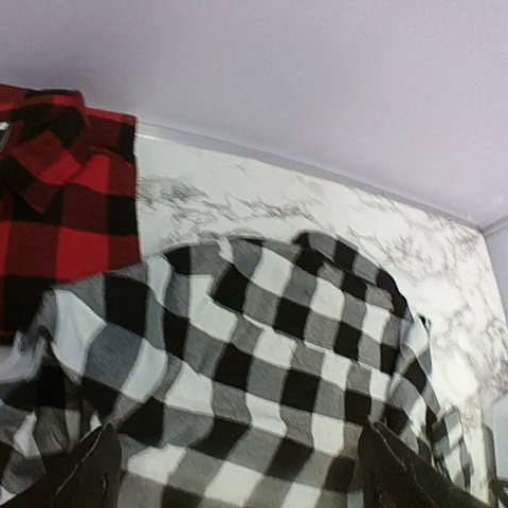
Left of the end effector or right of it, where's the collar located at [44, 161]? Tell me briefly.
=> Left, no doubt.
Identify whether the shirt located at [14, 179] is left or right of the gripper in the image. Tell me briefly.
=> Left, judging by the image.
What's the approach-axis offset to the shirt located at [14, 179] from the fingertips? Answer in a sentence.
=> That'd be 16.1 centimetres.
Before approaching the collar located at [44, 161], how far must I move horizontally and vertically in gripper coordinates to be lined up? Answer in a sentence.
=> It's 14.6 centimetres left and 5.7 centimetres up in the gripper's frame.
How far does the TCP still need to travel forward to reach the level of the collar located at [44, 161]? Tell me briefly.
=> 18.4 centimetres in the pointing direction.
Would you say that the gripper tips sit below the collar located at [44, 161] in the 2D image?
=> Yes.
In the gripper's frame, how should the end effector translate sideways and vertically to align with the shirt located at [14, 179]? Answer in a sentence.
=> The in-plane displacement from the gripper axis to the shirt located at [14, 179] amounts to 16.2 centimetres left and 4.9 centimetres up.
